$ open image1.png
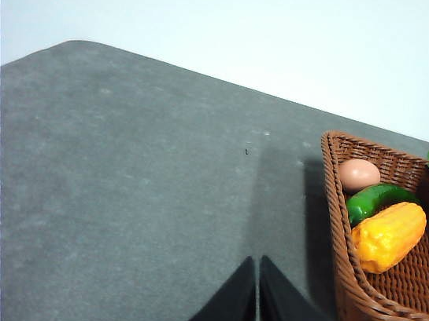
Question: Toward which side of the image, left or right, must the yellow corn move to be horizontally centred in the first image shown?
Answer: Left

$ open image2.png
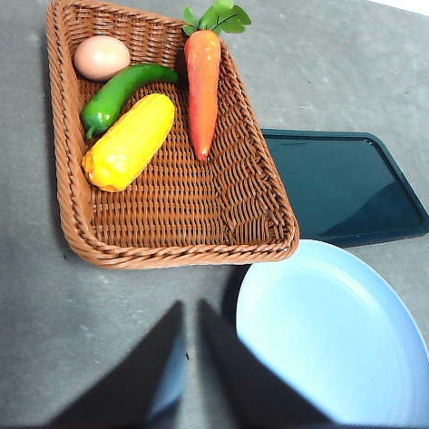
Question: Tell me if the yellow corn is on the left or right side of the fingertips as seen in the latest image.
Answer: Left

